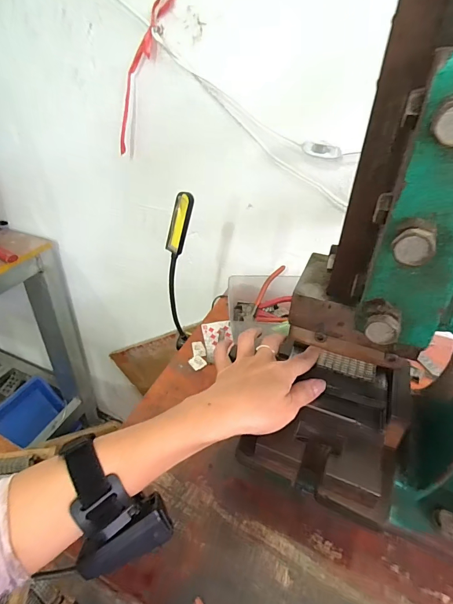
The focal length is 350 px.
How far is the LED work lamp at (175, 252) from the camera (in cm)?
51.0
